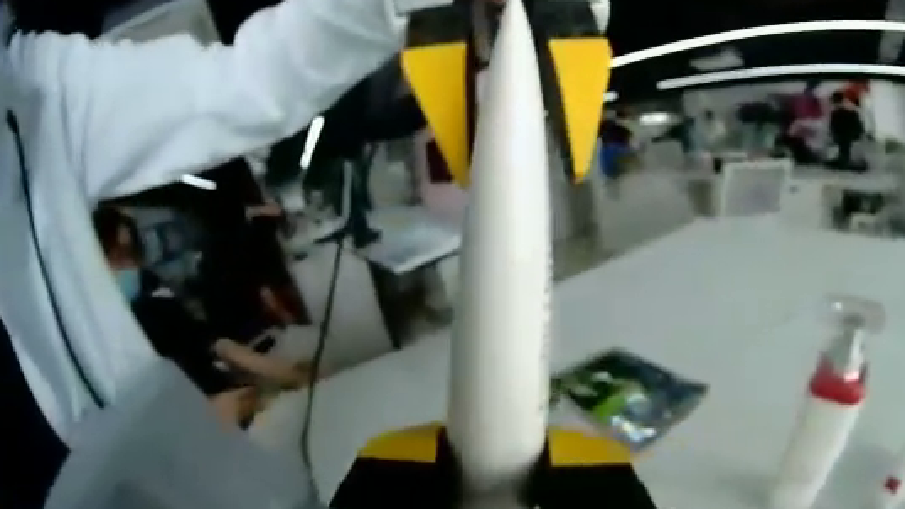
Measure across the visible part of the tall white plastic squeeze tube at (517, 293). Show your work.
Real size ≈ 2.2 cm
Opposite edges: (460, 291), (549, 295)
Apparent size = √((549 - 460)² + (295 - 291)²) = 89 px
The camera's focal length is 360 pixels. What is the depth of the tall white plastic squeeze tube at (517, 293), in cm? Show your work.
Distance from the camera = focal length · real size / apparent size = 360 · 2.2 / 89 = 8.9 cm
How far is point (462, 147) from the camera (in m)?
0.104
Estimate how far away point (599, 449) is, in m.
0.085
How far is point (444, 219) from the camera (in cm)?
88.2
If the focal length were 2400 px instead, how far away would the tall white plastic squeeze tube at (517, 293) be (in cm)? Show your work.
Distance from the camera = focal length · real size / apparent size = 2400 · 2.2 / 89 = 59.3 cm
